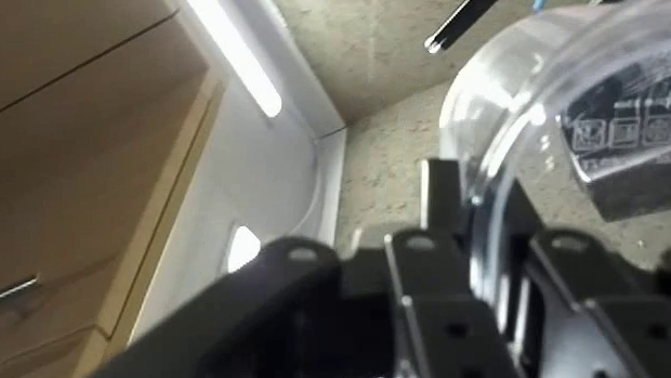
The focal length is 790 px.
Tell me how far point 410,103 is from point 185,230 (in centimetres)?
53.4

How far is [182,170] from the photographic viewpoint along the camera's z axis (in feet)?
2.490

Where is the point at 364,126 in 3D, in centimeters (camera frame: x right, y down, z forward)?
(4.4, -9.7, 122.0)

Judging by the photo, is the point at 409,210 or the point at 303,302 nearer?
the point at 303,302

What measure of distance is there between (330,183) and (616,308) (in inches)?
40.62

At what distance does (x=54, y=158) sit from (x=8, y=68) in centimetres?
11.6

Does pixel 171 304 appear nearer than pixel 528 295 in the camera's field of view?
No

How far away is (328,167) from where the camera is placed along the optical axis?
1.181m

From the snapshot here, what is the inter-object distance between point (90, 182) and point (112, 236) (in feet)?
0.500

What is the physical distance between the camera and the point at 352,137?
47.96 inches

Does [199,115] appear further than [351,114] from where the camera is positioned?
No

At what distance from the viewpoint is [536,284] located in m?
0.132

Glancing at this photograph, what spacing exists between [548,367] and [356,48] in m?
1.084

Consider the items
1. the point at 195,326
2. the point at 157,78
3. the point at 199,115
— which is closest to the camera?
the point at 195,326

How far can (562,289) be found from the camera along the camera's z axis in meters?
0.119

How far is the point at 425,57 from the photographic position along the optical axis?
3.875 feet

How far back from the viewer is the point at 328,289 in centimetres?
11.7

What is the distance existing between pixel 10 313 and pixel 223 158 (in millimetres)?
331

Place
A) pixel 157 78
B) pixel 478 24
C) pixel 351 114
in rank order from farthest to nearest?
pixel 351 114 > pixel 478 24 > pixel 157 78

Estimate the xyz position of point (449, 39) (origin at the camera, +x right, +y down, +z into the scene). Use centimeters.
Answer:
(11.5, -15.1, 79.4)

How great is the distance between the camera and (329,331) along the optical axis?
0.119 m

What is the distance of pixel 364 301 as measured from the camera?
0.401 feet

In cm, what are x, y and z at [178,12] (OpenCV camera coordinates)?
(-17.5, -19.6, 86.7)
